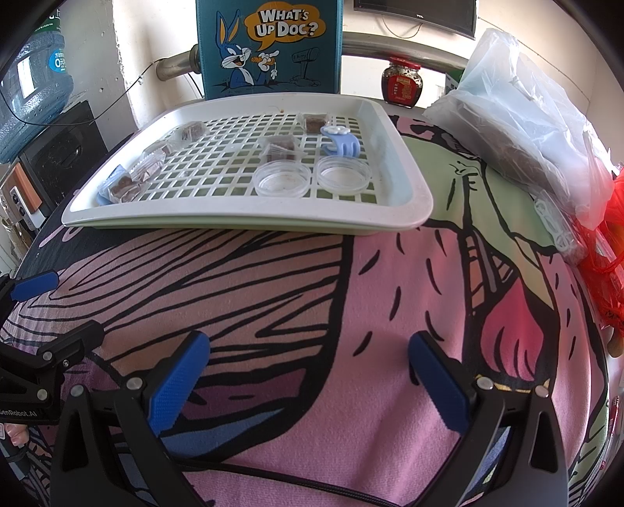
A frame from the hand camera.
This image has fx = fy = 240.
Tell which is farther away: the surface at [327, 146] or the surface at [454, 346].
The surface at [327, 146], by depth.

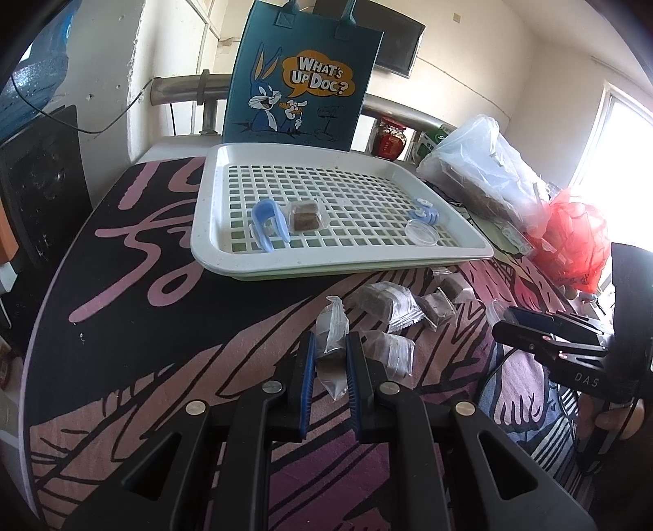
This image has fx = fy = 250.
Tell which is farther away: the surface at [285, 187] or the surface at [415, 76].
The surface at [415, 76], by depth.

